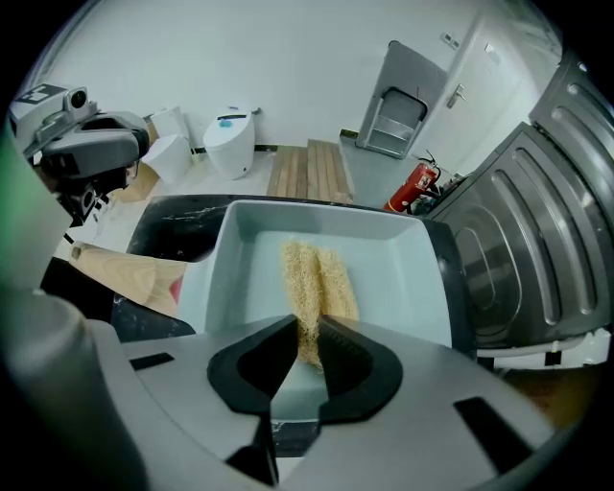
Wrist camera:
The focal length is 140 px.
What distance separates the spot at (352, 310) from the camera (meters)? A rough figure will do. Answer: It's 0.11 m away.
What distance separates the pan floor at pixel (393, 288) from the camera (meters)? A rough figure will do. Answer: It's 0.14 m away.
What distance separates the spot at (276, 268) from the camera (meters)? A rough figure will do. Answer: It's 0.13 m away.
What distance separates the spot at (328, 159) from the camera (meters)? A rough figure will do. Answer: It's 1.35 m away.
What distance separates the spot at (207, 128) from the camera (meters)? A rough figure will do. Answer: It's 0.96 m away.
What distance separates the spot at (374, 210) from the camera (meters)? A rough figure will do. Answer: It's 0.19 m away.
